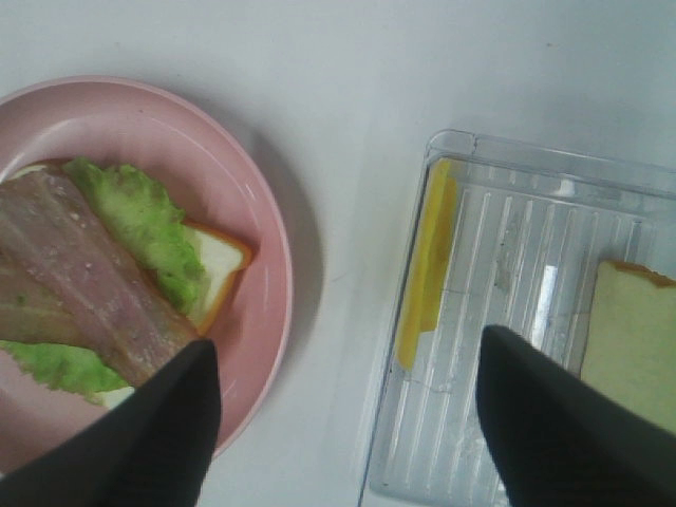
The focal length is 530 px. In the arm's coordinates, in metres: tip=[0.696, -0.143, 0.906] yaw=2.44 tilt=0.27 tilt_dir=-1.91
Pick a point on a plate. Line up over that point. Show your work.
Plate: at (111, 120)
Where the gripper would land: (360, 259)
Error right in the image ≈ -0.131 m
Error up in the image ≈ 0.071 m
Image right, in the arm's axes = (cos(yaw), sin(yaw)) = (cos(2.44), sin(2.44)) = (-0.764, 0.645)
Image up, in the arm's axes = (-sin(yaw), cos(yaw)) = (-0.645, -0.764)
Move = error right × image right + error up × image up = -0.131 × (-0.764, 0.645) + 0.071 × (-0.645, -0.764) = (0.054, -0.139) m
New position = tip + move = (0.696, -0.143) + (0.054, -0.139) = (0.750, -0.282) m
Distance to move = √(0.054² + (-0.139)²) = 0.149 m
Lined up before the move (within 0.02 m)? 0.149 ≥ 0.02, so no
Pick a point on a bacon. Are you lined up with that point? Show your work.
Bacon: at (53, 235)
Where the gripper would land: (360, 259)
Error right in the image ≈ -0.151 m
Error up in the image ≈ 0.014 m
Image right, in the arm's axes = (cos(yaw), sin(yaw)) = (cos(2.44), sin(2.44)) = (-0.764, 0.645)
Image up, in the arm's axes = (-sin(yaw), cos(yaw)) = (-0.645, -0.764)
Move = error right × image right + error up × image up = -0.151 × (-0.764, 0.645) + 0.014 × (-0.645, -0.764) = (0.106, -0.108) m
New position = tip + move = (0.696, -0.143) + (0.106, -0.108) = (0.802, -0.251) m
Distance to move = √(0.106² + (-0.108)²) = 0.151 m
Lined up (within 0.02 m)? 0.151 ≥ 0.02, so no
